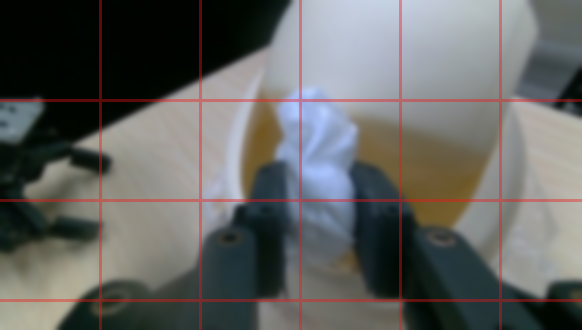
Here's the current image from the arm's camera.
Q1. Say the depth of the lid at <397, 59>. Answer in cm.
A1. 10.0 cm

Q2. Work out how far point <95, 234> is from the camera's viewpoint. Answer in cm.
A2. 30.3 cm

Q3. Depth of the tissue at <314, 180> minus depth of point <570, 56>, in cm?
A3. -158.2 cm

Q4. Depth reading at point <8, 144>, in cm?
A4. 25.8 cm

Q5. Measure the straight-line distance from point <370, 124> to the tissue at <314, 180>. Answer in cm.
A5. 2.8 cm

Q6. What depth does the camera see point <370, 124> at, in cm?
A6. 10.0 cm

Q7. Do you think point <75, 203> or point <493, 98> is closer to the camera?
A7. point <493, 98>

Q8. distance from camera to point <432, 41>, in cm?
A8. 9.7 cm

